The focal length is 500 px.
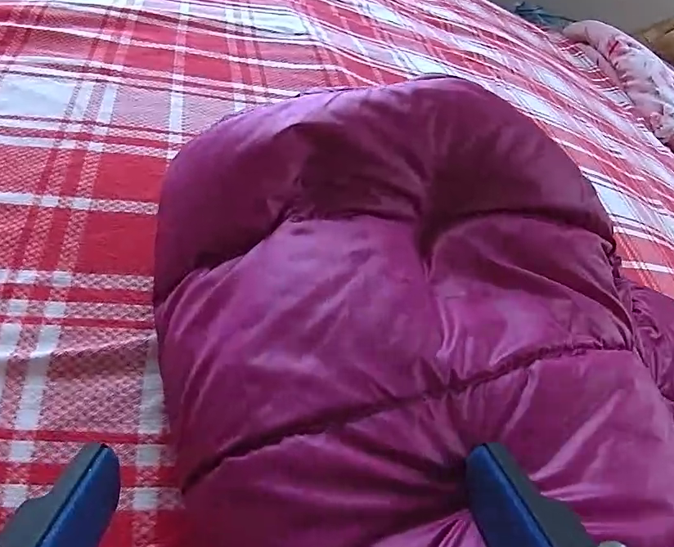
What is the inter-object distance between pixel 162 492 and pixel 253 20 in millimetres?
385

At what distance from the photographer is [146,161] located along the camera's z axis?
0.228 metres

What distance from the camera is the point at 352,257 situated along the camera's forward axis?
130 millimetres

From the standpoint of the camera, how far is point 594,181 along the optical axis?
1.527 ft

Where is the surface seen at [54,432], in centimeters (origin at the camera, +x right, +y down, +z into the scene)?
(-8.6, 4.8, 13.2)

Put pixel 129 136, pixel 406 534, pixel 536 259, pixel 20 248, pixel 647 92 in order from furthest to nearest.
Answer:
pixel 647 92
pixel 129 136
pixel 20 248
pixel 536 259
pixel 406 534

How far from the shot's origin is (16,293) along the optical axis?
0.156 metres

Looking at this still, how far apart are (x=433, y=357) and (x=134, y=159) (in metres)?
0.178

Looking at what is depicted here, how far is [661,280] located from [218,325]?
0.415m

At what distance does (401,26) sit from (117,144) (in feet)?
1.482

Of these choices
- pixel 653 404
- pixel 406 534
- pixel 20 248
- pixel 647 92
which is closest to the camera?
pixel 406 534

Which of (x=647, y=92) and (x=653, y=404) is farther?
(x=647, y=92)

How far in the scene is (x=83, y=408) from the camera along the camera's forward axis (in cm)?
14.2

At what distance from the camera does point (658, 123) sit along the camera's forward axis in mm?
888

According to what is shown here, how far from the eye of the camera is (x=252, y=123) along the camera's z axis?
0.521 ft

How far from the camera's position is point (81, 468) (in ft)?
0.293

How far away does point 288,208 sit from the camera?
5.71 inches

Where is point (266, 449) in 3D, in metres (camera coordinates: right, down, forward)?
(-0.015, 0.038, 0.105)

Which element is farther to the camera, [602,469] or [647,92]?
[647,92]

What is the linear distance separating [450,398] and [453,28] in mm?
703

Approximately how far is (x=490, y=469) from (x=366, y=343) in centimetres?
4.0

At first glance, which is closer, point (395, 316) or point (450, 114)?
point (395, 316)

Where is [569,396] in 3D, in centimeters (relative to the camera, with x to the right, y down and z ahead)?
(5.9, 2.9, 11.4)
